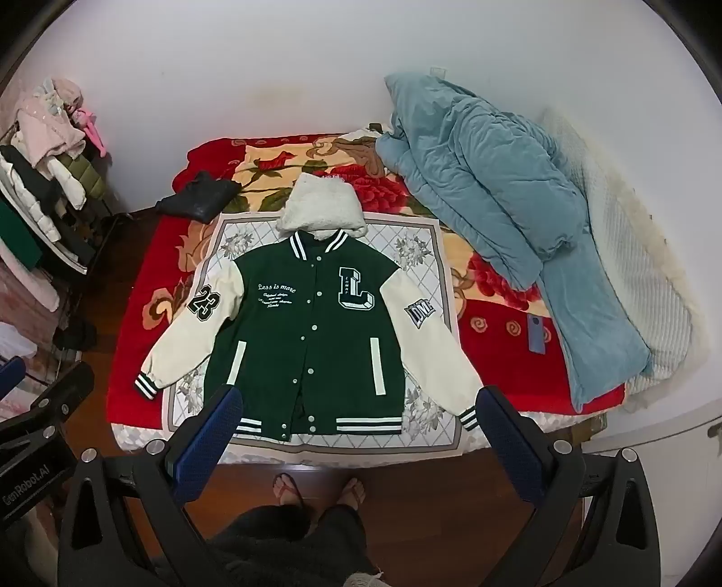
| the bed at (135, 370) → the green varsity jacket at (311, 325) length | 67 centimeters |
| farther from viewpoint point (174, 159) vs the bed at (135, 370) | point (174, 159) |
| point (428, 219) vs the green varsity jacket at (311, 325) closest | the green varsity jacket at (311, 325) |
